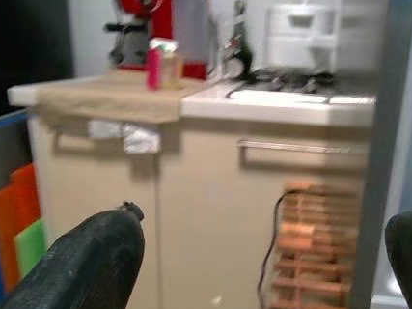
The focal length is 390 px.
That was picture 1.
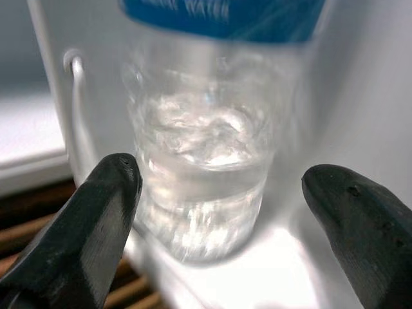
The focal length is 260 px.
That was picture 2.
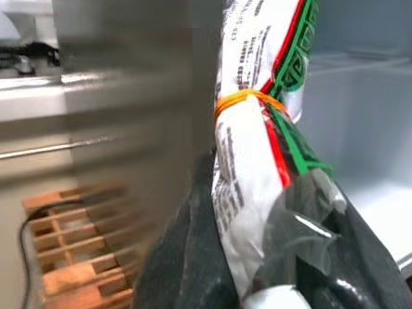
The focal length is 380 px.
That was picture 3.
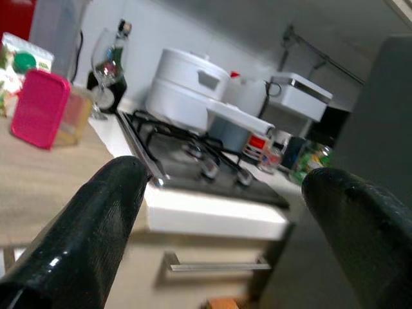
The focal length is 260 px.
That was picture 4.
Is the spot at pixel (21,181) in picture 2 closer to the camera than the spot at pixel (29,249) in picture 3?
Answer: yes
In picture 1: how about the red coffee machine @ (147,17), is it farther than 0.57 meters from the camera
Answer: yes
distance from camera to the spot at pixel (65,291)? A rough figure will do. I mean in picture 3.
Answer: 0.42 meters
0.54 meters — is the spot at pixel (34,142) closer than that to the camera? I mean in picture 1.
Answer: no
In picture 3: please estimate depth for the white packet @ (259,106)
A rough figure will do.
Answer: 0.07 meters
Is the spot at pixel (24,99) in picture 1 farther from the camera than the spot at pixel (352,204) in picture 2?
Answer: yes
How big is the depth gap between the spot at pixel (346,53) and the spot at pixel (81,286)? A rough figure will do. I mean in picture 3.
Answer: 0.12 meters
